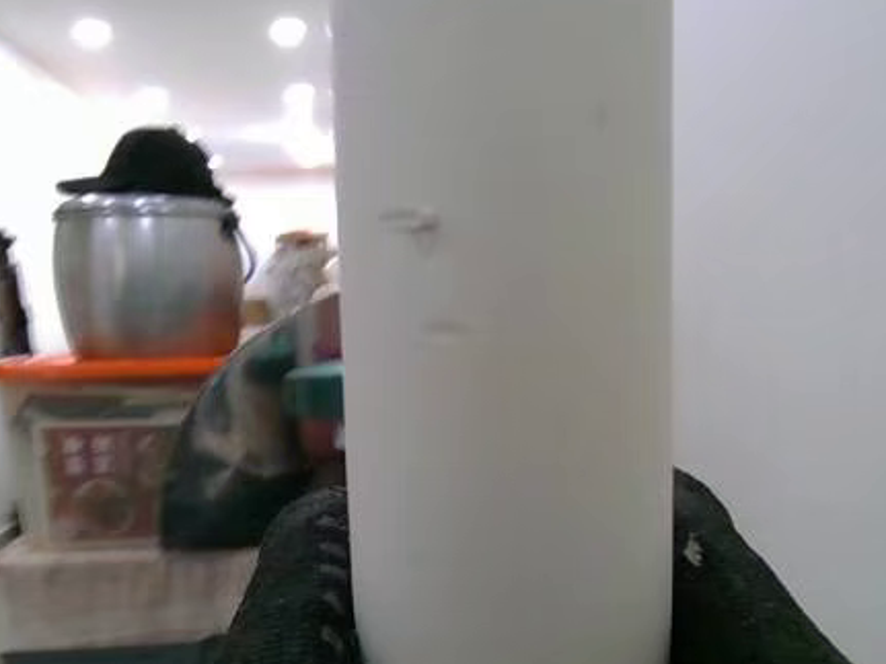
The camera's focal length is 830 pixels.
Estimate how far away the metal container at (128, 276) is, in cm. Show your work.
True size ≈ 25.8 cm
Edges: (56, 276), (241, 276)
Size in pixels = 241 − 56 = 185 px
Depth = focal length × true size ÷ size in pixels = 830 × 25.8 ÷ 185 = 115.8 cm
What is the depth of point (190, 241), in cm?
115.8
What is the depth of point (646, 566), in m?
0.06
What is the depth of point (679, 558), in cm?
7.1
